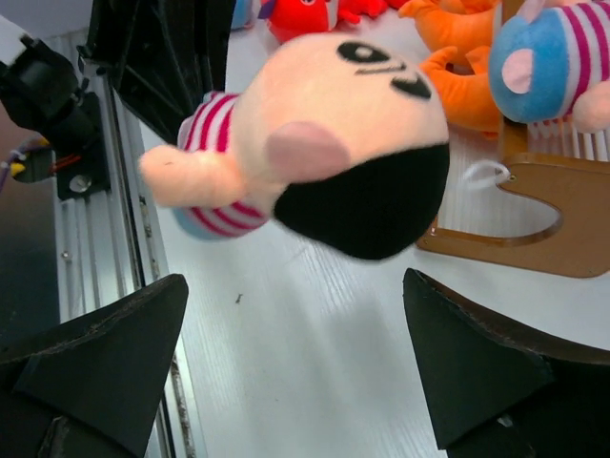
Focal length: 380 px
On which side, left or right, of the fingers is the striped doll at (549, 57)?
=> right
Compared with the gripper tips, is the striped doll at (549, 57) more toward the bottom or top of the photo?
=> Top.
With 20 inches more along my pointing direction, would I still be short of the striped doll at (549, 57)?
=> No.
